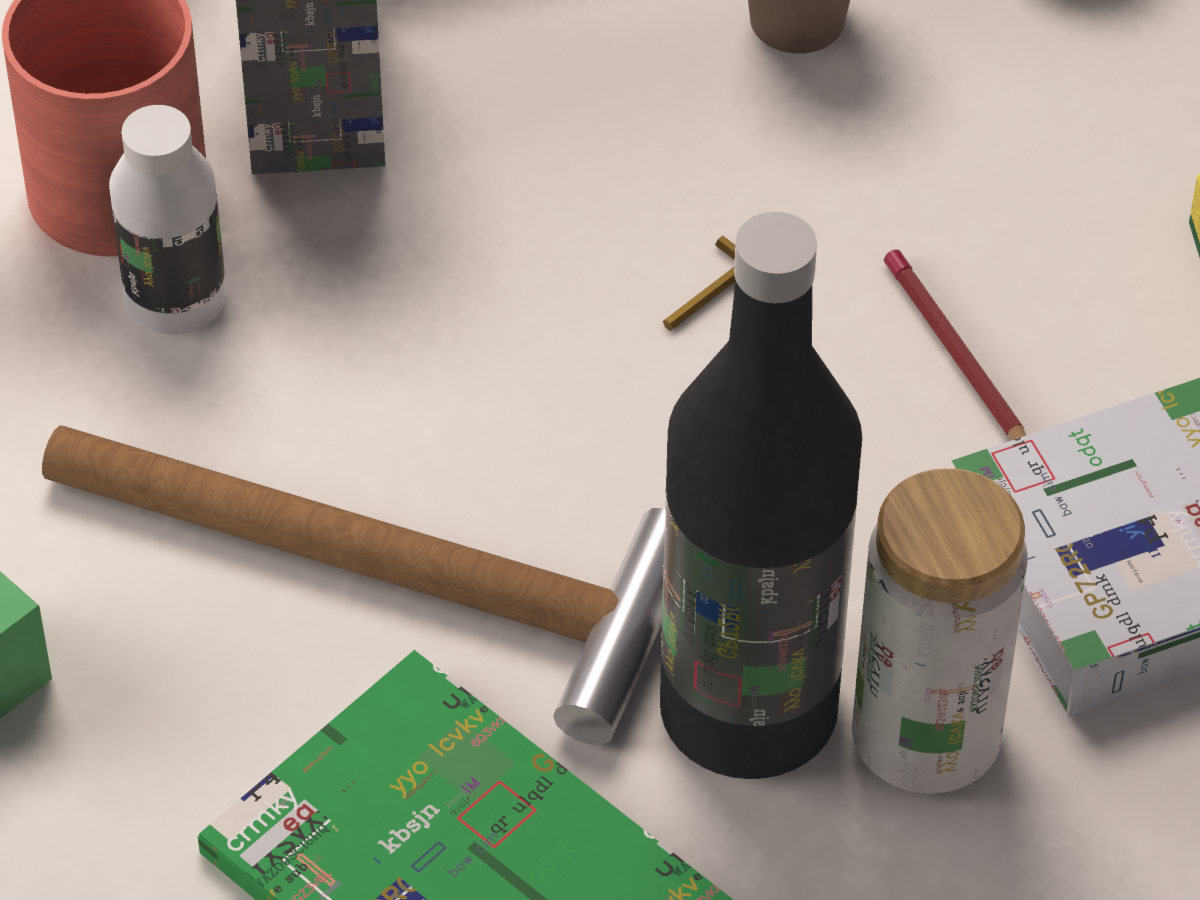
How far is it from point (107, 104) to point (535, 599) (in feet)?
0.97

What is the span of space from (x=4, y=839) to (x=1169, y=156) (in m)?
0.64

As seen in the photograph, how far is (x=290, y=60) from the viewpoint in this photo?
188.9cm

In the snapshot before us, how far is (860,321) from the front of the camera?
1.90 metres

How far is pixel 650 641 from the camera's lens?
1.77 meters

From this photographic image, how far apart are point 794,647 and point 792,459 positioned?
0.12 m

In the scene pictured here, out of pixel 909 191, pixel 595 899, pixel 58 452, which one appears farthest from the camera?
pixel 909 191

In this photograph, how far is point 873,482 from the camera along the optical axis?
184.0 centimetres

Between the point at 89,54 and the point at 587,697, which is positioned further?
the point at 89,54

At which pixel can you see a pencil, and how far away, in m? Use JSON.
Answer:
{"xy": [954, 344], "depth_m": 1.877}

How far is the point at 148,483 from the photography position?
180.9 cm

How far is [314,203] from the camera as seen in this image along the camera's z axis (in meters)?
1.94

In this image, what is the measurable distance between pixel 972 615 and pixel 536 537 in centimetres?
25.7

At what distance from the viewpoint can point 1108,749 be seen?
1.75 meters

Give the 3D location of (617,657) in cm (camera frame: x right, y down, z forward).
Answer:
(0.7, 8.7, 175.0)

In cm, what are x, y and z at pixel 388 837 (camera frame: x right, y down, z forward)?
(-8.7, 15.9, 170.8)

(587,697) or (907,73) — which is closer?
(587,697)

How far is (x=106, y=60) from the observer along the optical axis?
193.2 cm
